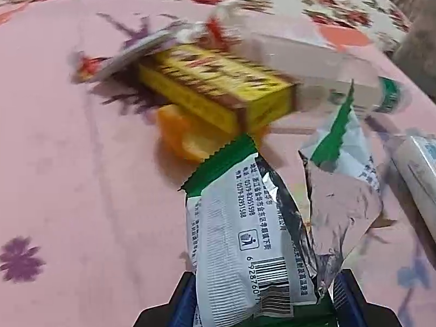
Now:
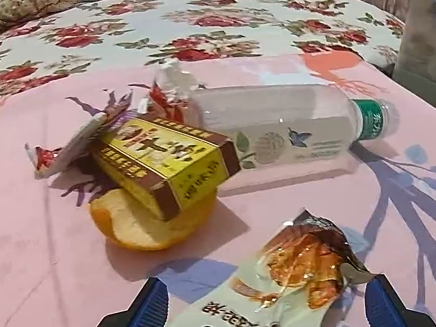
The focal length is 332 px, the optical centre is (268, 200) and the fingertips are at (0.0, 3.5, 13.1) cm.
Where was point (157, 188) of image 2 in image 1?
[238, 108]
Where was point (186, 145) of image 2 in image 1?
[257, 77]
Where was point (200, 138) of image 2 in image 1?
[269, 75]
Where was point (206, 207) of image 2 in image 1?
[259, 136]
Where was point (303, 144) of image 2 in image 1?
[335, 102]
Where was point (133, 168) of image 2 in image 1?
[206, 86]
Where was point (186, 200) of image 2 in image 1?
[254, 125]
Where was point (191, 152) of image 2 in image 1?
[265, 84]
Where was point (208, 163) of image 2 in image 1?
[279, 96]
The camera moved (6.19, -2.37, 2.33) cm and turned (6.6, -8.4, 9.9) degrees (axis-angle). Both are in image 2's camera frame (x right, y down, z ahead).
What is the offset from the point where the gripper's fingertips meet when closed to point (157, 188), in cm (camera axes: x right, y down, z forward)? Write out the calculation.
In image 1: (238, 108)
Lens distortion: small
With the camera's turn undone = (238, 108) rotated by (-6.6, 8.4, -9.9) degrees = (275, 150)
Parallax in x = 275 - 157 = 118 px
Pixels from centre = 275 - 268 = 7 px
Depth = (focal length × move right - pixels from centre × move ahead) / parallax = (332 × 6.19 - 7 × 2.33) / 118 = (2055.08 - 16.31) / 118 = 2038.77 / 118 = 17.3 cm
Right of the camera ≈ -6.0 cm
Down from the camera ≈ -0.7 cm
Offset = (right, down, depth) - fingertips = (-6.0, -0.7, 17.3) - (0.0, 3.5, 13.1) = (-6.0, -4.2, 4.2) cm
If I closed now, would that point be between the fingertips? no
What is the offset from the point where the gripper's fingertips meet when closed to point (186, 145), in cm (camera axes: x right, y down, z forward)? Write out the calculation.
In image 1: (257, 77)
Lens distortion: small
With the camera's turn undone = (257, 77) rotated by (-6.6, 8.4, -9.9) degrees = (288, 118)
Parallax in x = 288 - 186 = 102 px
Pixels from centre = 288 - 268 = 20 px
Depth = (focal length × move right - pixels from centre × move ahead) / parallax = (332 × 6.19 - 20 × 2.33) / 102 = (2055.08 - 46.6) / 102 = 2008.48 / 102 = 19.7 cm
Right of the camera ≈ -5.0 cm
Down from the camera ≈ -3.4 cm
Offset = (right, down, depth) - fingertips = (-5.0, -3.4, 19.7) - (0.0, 3.5, 13.1) = (-5.0, -6.9, 6.6) cm
If I closed now, would that point be between the fingertips? no
